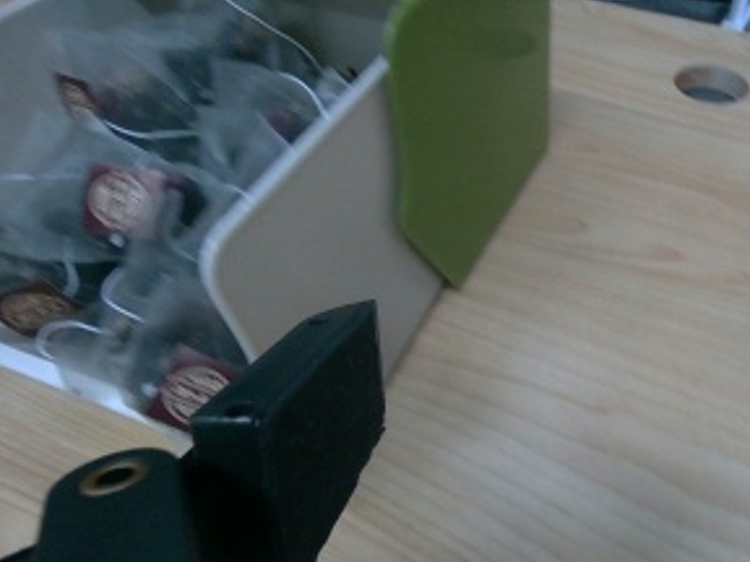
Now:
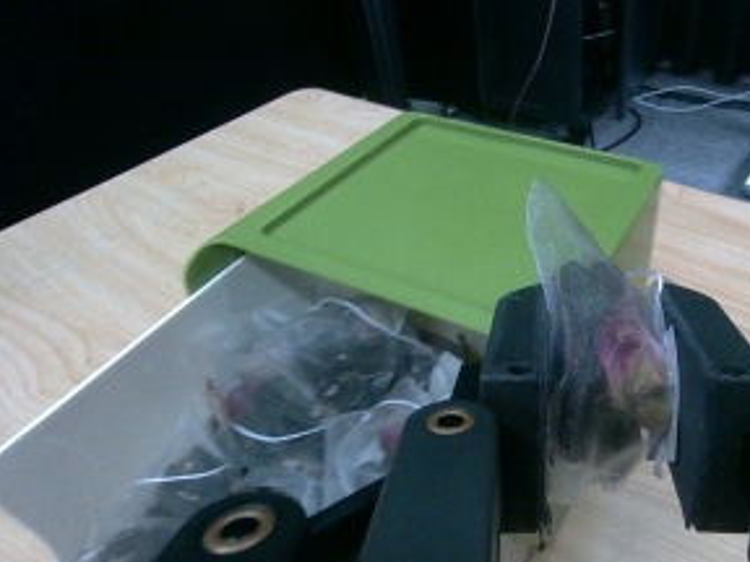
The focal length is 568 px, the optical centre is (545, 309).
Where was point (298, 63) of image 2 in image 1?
out of view
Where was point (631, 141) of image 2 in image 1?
hidden
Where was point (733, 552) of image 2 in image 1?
[635, 288]
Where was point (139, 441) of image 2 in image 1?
[1, 151]
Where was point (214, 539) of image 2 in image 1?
on the gripper
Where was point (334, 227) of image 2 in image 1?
out of view
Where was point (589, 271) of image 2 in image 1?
out of view
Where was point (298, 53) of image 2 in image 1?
out of view
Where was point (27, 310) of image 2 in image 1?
out of view
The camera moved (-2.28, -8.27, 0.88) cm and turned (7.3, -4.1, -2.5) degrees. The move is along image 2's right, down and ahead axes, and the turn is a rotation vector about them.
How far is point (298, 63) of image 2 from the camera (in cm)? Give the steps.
In image 1: out of view, so can't triangulate
Depth by eye ≈ 130.9 cm
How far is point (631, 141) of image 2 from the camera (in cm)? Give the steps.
In image 1: hidden, so can't triangulate
Depth by eye ≈ 178.1 cm
